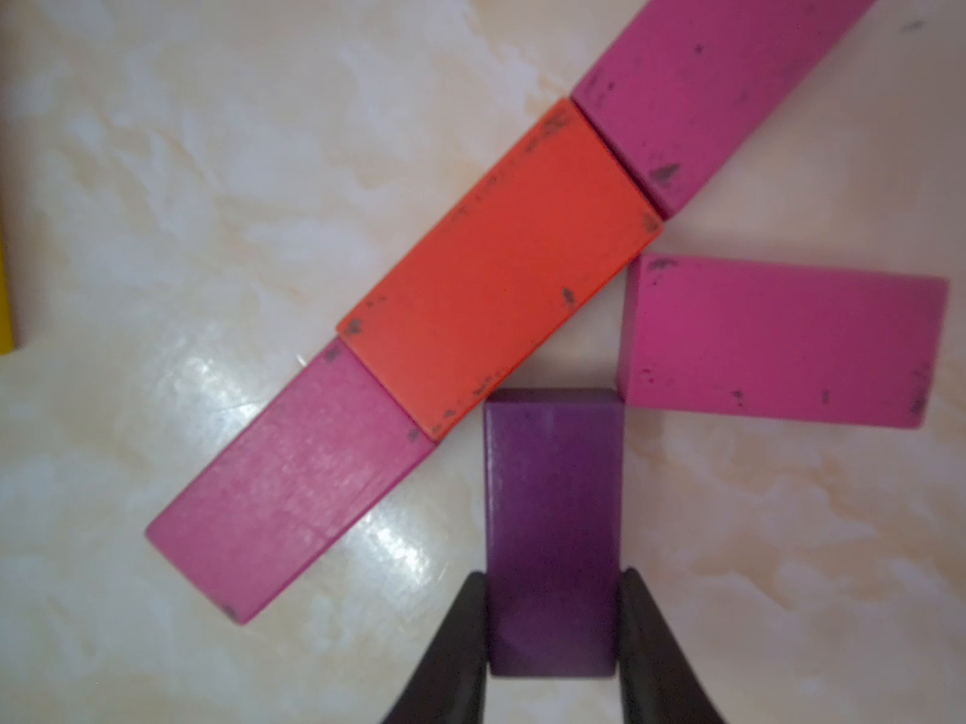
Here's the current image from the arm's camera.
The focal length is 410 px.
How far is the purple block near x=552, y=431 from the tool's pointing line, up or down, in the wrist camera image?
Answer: Just 4.0 centimeters up.
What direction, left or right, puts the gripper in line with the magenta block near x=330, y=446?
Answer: I'd say left.
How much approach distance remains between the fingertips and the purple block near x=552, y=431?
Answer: Roughly 0.5 centimeters ahead of the tips.
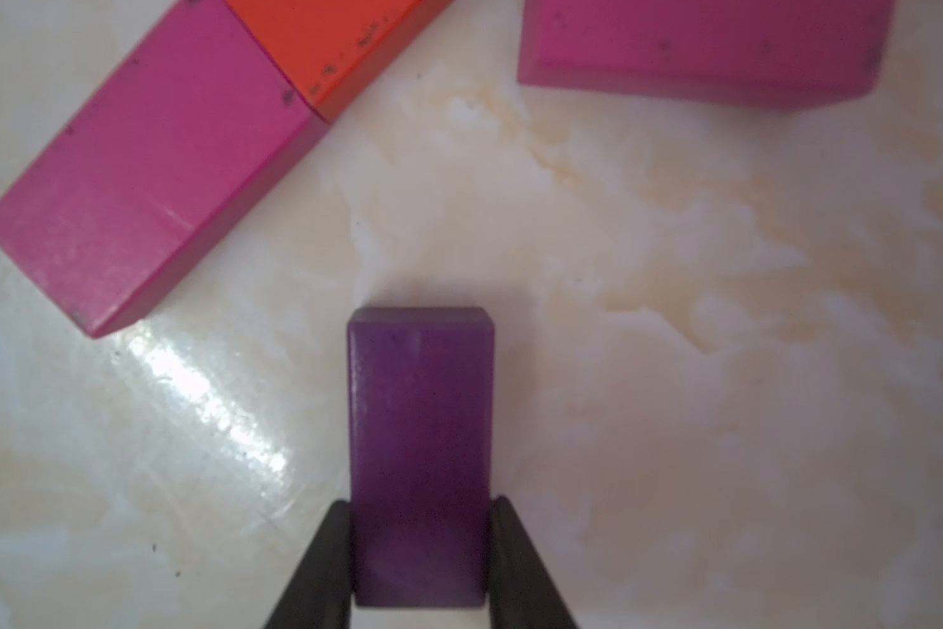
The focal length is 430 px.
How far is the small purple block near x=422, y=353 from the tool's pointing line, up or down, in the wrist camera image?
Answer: Just 4.1 centimeters up.
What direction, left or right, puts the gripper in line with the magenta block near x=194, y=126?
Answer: I'd say left.
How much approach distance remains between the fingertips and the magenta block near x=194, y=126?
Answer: Roughly 1.8 centimeters ahead of the tips.
